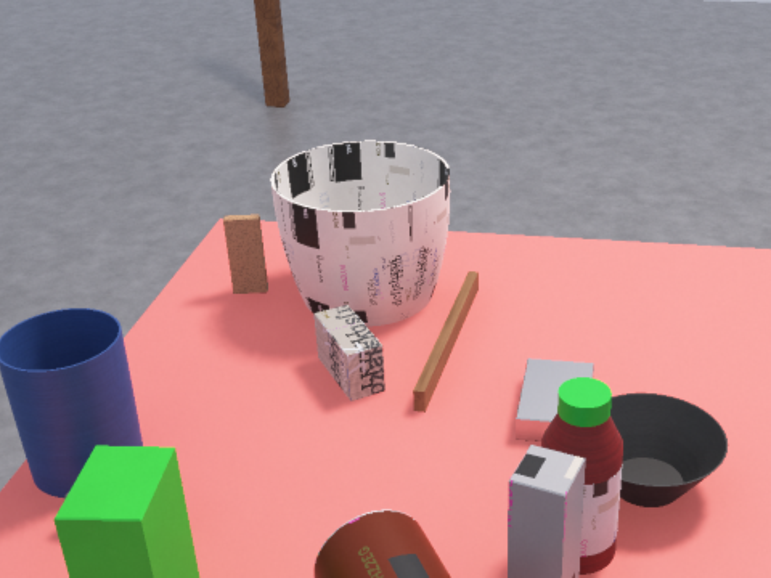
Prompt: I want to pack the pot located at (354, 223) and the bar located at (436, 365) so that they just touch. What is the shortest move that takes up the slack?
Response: 2.2 centimeters.

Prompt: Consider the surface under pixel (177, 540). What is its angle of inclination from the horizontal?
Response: 90°.

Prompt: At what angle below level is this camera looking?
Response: 29°.

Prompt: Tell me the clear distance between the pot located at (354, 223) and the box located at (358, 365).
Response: 2.3 centimeters.

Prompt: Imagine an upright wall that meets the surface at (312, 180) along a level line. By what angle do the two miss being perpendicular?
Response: 87°.

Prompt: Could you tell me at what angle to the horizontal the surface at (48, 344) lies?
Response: 90°.

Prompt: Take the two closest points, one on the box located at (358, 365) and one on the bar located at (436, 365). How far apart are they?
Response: 2.7 centimeters.

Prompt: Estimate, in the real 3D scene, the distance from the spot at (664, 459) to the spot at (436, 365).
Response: 18.6 centimeters.

